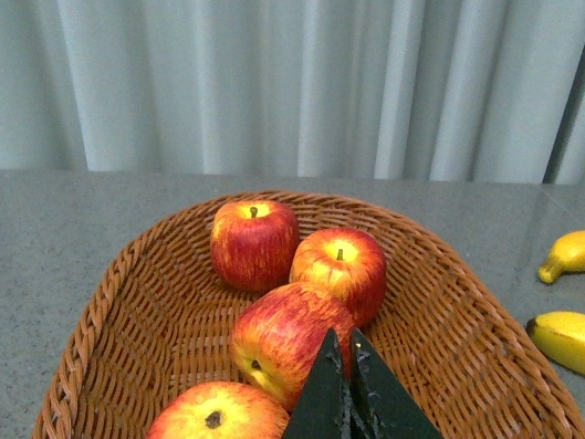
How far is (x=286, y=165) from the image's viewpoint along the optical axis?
654 mm

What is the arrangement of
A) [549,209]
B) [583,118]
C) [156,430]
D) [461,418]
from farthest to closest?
1. [583,118]
2. [549,209]
3. [461,418]
4. [156,430]

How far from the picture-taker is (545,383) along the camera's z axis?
0.203m

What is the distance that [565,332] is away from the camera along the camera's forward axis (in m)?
0.294

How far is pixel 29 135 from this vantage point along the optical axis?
0.626 meters

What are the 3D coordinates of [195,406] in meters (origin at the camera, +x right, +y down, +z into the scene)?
(-0.040, 0.076, 0.175)

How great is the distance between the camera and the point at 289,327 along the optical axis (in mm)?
228

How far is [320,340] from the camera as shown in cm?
22.8

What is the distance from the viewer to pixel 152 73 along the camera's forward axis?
61.1cm

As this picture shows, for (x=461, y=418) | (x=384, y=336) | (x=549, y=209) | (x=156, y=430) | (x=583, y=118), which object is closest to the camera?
(x=156, y=430)

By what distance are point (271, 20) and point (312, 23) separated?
0.063 m

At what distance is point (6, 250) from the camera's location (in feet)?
1.418

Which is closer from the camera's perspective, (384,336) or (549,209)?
(384,336)

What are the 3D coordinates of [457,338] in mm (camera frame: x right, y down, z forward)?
(101, 73, 267)

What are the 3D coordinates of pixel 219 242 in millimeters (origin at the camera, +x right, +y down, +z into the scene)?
(-53, 17, 322)

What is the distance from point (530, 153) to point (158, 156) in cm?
53.1

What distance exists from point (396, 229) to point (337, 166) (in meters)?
0.311

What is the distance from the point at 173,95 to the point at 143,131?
66mm

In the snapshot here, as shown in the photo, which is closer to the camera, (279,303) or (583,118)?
(279,303)

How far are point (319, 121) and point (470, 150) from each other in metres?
0.217

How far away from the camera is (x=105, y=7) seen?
0.550 meters

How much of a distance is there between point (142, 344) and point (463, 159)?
1.677 feet

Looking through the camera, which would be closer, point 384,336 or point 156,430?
point 156,430
